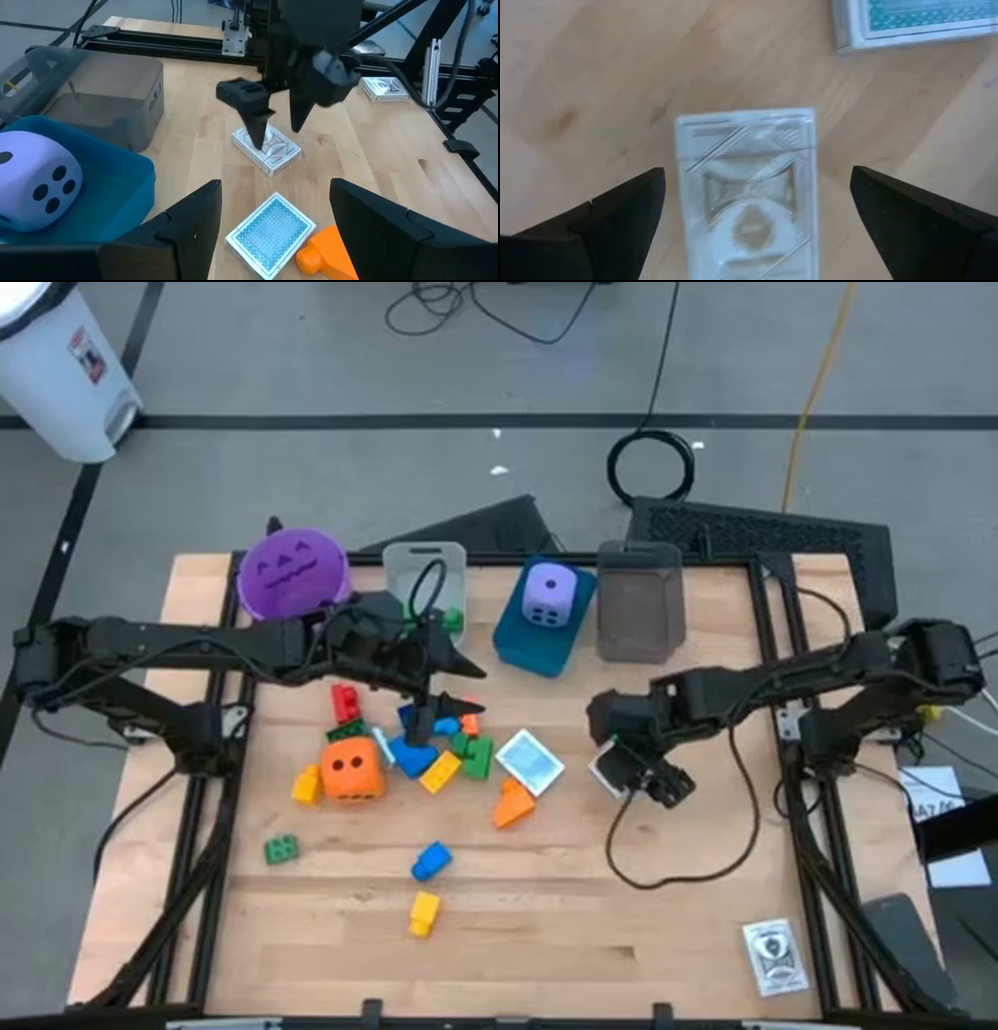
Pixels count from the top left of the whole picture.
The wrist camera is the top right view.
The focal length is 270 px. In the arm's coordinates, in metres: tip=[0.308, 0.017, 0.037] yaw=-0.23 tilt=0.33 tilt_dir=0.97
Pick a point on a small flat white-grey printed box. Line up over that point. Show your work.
Small flat white-grey printed box: pixel (747, 191)
Where the gripper would land: (748, 167)
Error right in the picture ≈ 0.000 m
Error up in the picture ≈ -0.012 m
Picture right, in the arm's axes = (cos(yaw), sin(yaw)) = (cos(-0.23), sin(-0.23)) = (0.974, -0.228)
Picture up, in the arm's axes = (-sin(yaw), cos(yaw)) = (0.228, 0.974)
Move = error right × picture right + error up × picture up = 0.000 × (0.974, -0.228) + (-0.012) × (0.228, 0.974) = (-0.003, -0.012) m
Goal = tip + move = (0.308, 0.017) + (-0.003, -0.012) = (0.305, 0.005) m
Length of the move = √((-0.003)² + (-0.012)²) = 0.012 m
Lined up before moving (within 0.02 m)? 0.012 < 0.02, so yes
